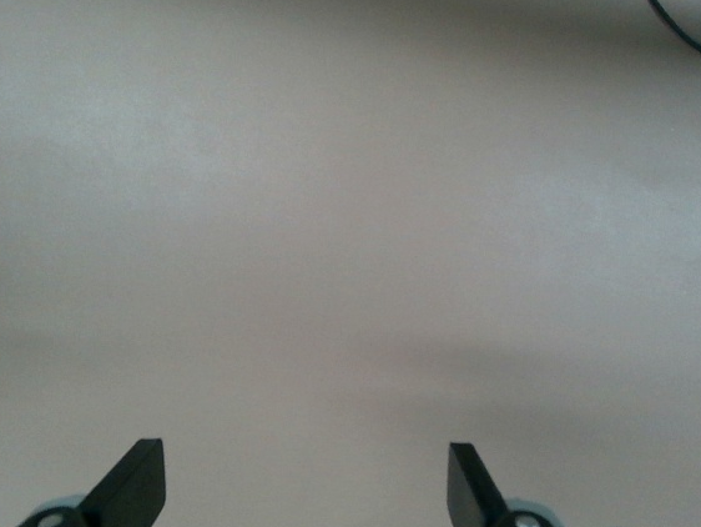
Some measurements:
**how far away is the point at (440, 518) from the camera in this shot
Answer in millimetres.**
588 millimetres

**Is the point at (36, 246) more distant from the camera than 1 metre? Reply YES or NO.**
NO

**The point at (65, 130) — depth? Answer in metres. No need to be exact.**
0.54 metres

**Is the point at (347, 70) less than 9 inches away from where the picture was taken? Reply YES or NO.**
NO

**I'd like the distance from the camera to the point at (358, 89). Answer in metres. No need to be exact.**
0.55 metres

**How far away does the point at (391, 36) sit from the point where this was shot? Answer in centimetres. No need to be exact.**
55 centimetres

